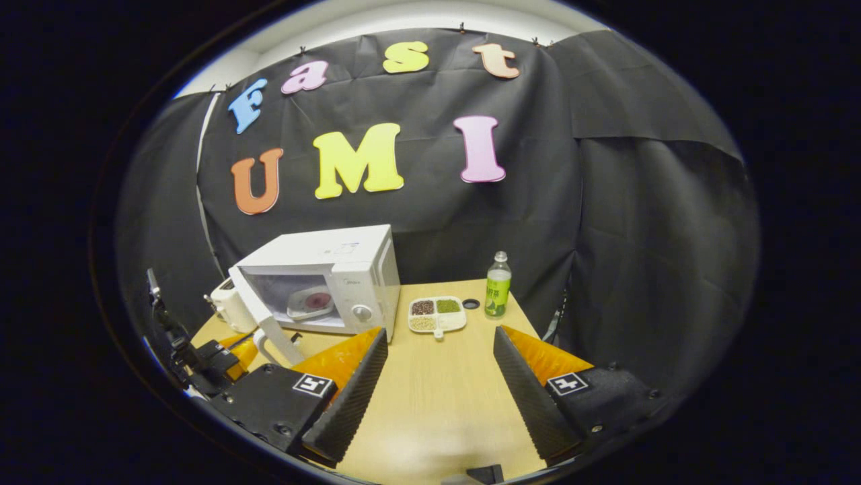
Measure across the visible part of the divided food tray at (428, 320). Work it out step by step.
Actual size ~ 16.1 cm
Edges: (408, 319), (465, 315)
Size in the image = sqrt((465 - 408)**2 + (319 - 315)**2) = 57 px
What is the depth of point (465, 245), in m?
0.843
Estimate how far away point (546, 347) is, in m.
0.101
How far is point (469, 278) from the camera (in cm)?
89.2
